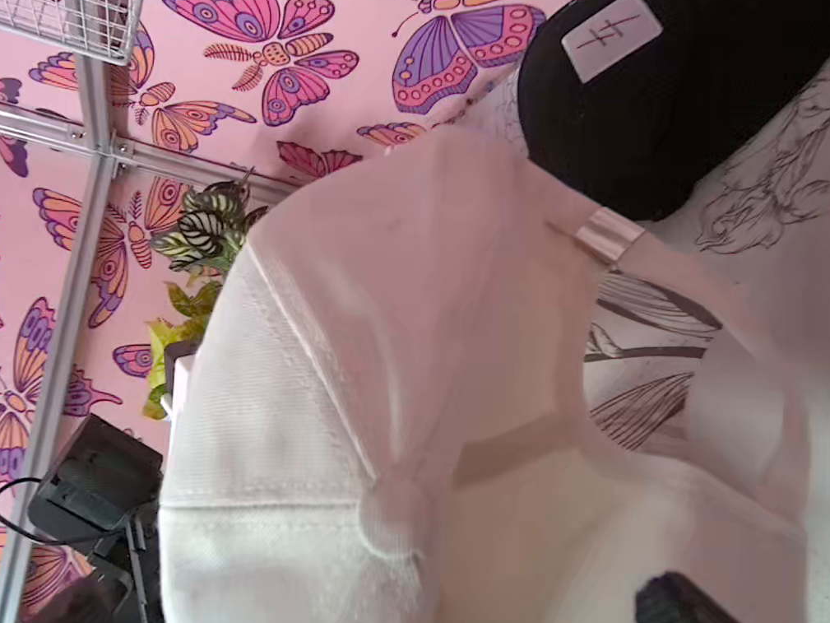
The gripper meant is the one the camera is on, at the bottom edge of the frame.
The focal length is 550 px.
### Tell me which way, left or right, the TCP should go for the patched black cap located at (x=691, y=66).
Looks like right.

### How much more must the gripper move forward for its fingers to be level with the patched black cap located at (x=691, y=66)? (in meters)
0.270 m.

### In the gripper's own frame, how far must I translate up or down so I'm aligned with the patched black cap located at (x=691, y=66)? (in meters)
Shift 0.056 m up.

